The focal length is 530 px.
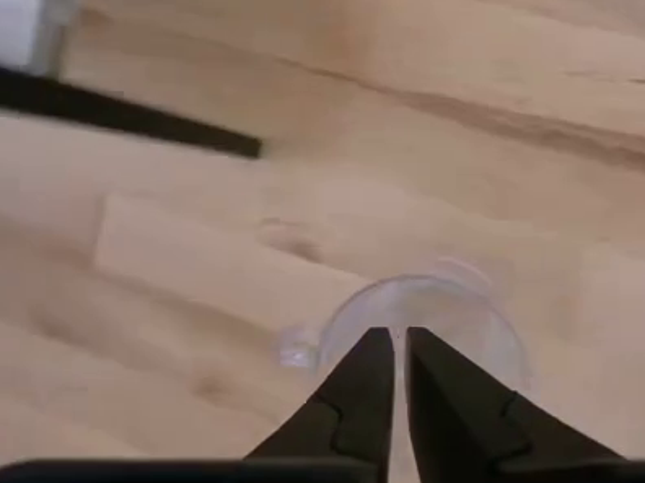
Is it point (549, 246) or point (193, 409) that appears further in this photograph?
point (193, 409)

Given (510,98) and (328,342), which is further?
(328,342)

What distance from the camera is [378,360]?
0.087 m

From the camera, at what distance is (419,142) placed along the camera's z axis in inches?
9.87

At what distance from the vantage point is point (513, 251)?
9.56 inches

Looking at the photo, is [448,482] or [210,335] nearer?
[448,482]

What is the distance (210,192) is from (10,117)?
0.129m

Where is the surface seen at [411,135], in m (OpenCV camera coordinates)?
(0.042, -0.050, 0.252)

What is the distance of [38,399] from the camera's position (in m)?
0.321

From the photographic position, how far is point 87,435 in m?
0.314

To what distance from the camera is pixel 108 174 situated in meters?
0.296

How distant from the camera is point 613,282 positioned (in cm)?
23.2

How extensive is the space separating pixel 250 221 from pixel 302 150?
4.6 cm

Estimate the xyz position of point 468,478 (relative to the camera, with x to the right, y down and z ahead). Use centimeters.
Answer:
(1.8, 3.0, 6.4)

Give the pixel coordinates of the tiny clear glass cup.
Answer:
(466, 322)

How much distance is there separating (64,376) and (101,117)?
150mm

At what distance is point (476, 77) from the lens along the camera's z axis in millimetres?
242

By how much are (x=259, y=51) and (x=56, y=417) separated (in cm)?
24.1
